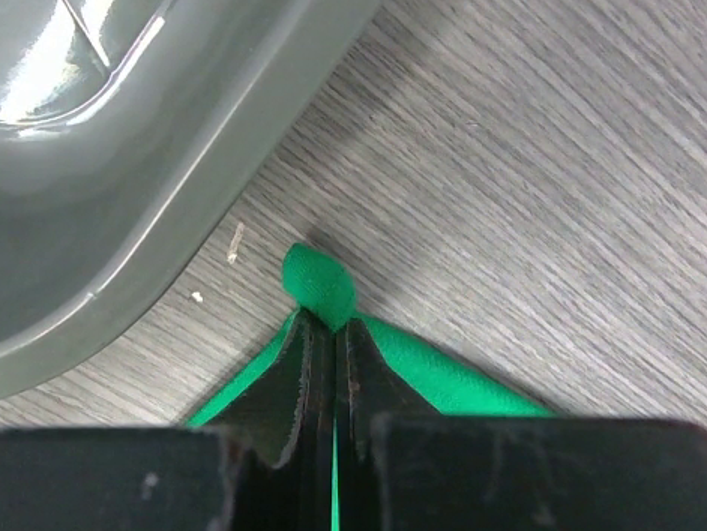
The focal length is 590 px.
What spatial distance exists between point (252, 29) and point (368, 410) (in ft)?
0.258

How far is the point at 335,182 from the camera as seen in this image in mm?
139

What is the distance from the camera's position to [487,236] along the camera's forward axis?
0.147 m

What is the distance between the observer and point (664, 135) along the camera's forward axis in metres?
0.139

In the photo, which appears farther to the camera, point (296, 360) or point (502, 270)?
point (502, 270)

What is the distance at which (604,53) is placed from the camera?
131mm

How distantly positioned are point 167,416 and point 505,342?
94 millimetres

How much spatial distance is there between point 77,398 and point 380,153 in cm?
10.4

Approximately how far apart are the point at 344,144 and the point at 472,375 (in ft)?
0.235

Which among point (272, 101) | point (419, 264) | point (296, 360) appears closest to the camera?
point (272, 101)

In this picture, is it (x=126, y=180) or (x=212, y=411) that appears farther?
(x=212, y=411)

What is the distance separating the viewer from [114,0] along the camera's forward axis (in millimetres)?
120

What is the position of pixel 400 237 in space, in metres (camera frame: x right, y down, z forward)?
(0.011, -0.007, 0.146)

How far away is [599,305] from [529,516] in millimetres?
137

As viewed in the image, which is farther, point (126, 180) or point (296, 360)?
point (126, 180)

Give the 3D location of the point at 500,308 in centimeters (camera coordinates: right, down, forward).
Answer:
(3.8, 1.1, 15.5)

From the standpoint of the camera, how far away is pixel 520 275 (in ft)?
0.497

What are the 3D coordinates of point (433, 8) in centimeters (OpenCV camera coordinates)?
(1.7, -5.5, 12.6)

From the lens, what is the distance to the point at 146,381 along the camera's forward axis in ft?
0.516

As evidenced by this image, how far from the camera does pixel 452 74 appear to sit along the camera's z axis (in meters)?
0.131

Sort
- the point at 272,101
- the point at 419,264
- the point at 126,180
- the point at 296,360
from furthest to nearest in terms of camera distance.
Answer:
the point at 419,264
the point at 126,180
the point at 296,360
the point at 272,101

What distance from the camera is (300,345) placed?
0.382ft

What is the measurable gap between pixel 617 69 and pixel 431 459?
12.7cm
